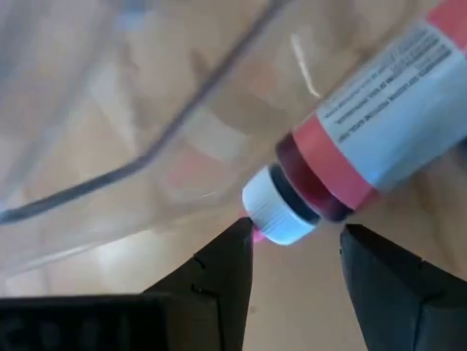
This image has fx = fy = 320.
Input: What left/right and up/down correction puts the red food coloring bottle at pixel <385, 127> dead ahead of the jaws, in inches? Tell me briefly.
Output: It needs 0.9 in to the right and 1.5 in up.
